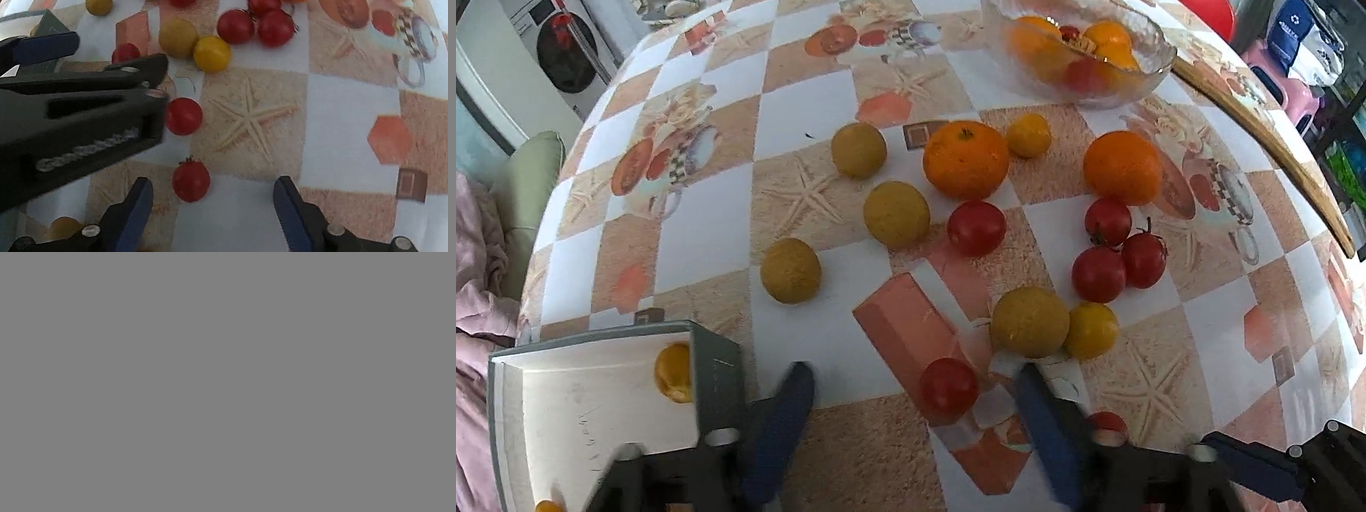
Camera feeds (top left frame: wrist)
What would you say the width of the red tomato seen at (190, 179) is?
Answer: 2 cm
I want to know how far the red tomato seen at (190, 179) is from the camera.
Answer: 12 cm
